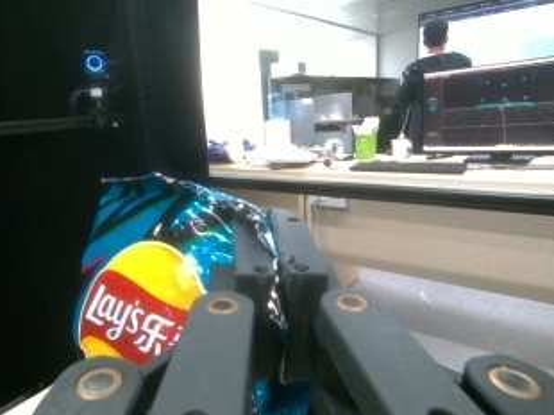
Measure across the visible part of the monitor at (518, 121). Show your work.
Physical size ~ 35.2 cm
Endpoints: (513, 63), (521, 154)
Size in pixels = sqrt((521 - 513)**2 + (154 - 63)**2) = 91 px
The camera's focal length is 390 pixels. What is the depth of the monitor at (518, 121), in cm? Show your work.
Distance = focal length * physical size / size in pixels = 390 * 35.2 / 91 = 150.9 cm
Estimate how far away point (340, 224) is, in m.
1.71
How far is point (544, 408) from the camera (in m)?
0.05
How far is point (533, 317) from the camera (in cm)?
179.4
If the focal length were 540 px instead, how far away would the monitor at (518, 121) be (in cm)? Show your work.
Distance = focal length * physical size / size in pixels = 540 * 35.2 / 91 = 208.9 cm
